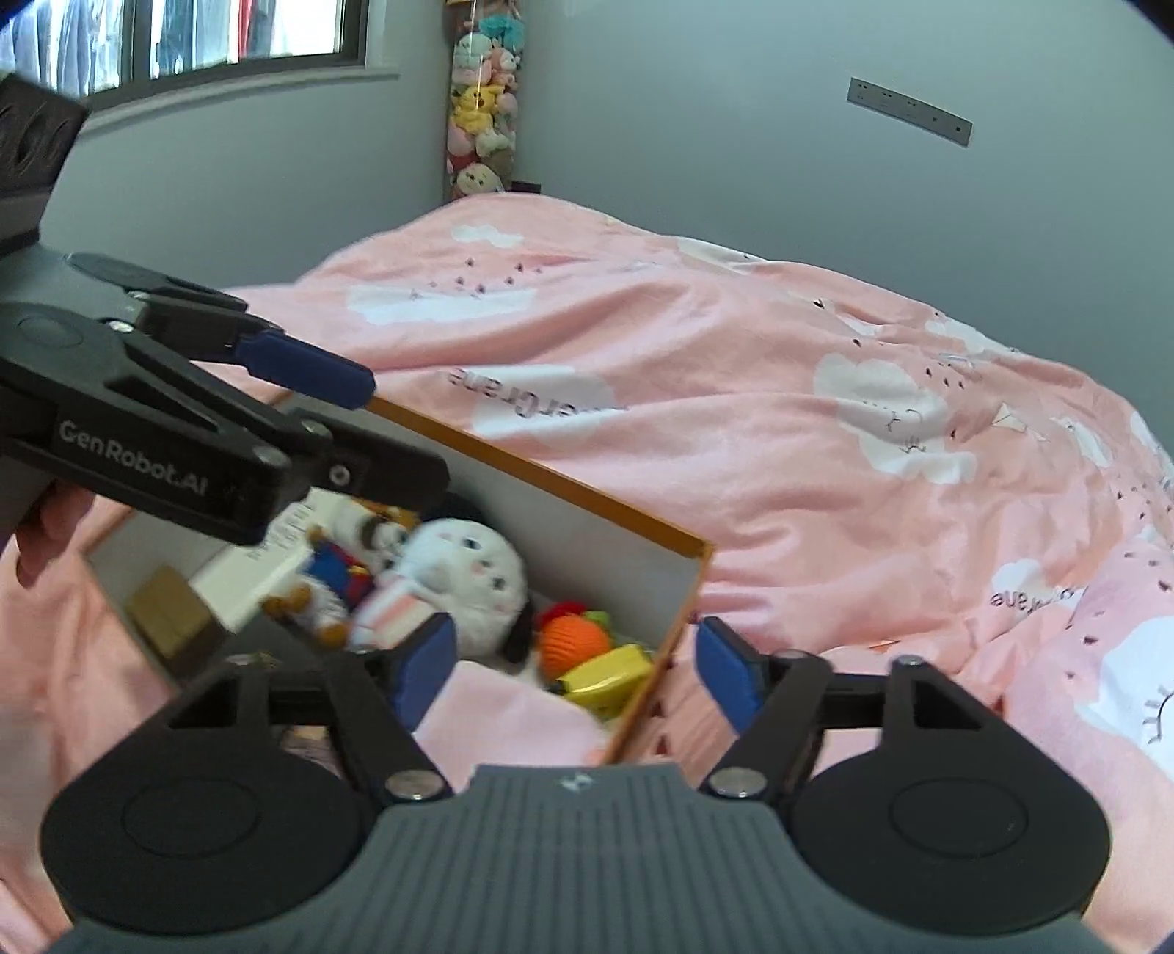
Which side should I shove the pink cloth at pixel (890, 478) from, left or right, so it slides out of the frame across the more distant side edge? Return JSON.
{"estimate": "right"}
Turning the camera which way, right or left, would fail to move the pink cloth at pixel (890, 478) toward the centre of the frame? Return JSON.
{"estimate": "left"}
